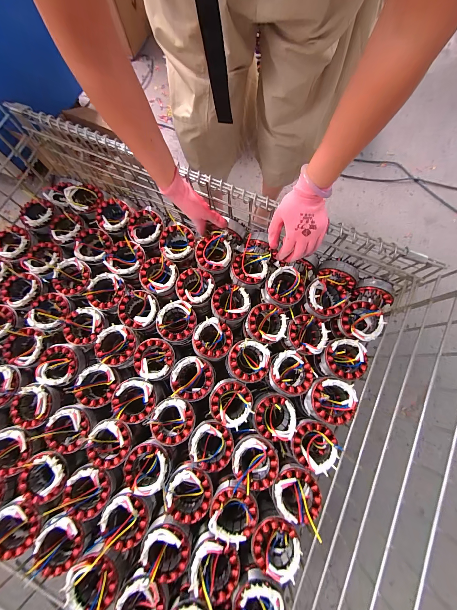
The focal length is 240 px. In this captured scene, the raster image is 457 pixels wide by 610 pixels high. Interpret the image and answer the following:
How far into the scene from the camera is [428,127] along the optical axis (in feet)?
3.755

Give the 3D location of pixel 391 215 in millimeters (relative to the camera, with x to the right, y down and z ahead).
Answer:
(682, -372, 991)

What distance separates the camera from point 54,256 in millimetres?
555

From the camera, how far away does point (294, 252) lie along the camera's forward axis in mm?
453

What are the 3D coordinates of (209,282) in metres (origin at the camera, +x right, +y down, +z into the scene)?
(-0.042, -0.049, 0.531)

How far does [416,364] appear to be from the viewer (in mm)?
364

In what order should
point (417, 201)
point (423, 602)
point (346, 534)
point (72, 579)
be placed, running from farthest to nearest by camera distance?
point (417, 201), point (72, 579), point (346, 534), point (423, 602)

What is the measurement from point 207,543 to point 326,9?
2.943 feet

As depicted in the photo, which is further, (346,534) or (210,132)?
(210,132)

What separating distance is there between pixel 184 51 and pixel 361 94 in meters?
0.376

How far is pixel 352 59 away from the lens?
1.595ft

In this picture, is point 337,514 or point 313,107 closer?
point 337,514

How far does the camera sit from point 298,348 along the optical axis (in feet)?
1.613

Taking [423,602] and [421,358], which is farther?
[421,358]

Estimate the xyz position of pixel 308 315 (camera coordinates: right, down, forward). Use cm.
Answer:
(17.6, 2.2, 52.1)

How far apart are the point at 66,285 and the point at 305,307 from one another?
1.861ft

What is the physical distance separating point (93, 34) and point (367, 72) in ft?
0.979

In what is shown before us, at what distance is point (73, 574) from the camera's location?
400 millimetres

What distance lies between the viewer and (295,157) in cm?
65.0

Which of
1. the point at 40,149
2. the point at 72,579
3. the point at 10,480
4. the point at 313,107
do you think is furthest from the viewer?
the point at 40,149

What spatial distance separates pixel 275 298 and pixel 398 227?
2.653ft

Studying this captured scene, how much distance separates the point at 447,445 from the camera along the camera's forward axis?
26.6 centimetres

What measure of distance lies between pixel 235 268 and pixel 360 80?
342mm
